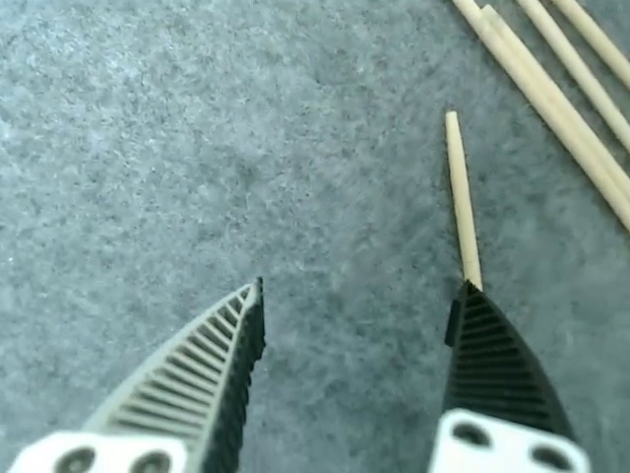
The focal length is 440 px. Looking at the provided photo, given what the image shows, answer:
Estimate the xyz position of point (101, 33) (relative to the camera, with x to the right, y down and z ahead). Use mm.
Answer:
(-71, -68, 149)

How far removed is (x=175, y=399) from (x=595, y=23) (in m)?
0.197

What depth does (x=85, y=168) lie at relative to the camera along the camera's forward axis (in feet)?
0.479

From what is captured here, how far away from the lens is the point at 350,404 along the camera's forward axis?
153mm

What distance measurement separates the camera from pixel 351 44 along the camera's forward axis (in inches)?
6.24

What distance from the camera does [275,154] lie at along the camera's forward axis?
0.154 m

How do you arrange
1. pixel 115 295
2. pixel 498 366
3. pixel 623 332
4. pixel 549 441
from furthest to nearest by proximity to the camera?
pixel 623 332
pixel 115 295
pixel 498 366
pixel 549 441

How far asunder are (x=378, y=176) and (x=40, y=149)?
0.368 ft

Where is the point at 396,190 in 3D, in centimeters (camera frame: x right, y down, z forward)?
(2.9, -1.7, 15.8)

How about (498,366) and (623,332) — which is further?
(623,332)

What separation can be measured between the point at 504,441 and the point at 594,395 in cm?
11.9

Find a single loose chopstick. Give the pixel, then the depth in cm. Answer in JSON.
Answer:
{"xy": [462, 197], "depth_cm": 15.9}

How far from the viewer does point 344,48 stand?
15.8cm

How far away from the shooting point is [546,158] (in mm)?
166

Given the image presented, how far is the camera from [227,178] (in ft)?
0.496

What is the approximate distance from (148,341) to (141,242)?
0.032m

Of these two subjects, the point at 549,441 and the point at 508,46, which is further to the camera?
the point at 508,46

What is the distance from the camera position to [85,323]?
0.472 feet
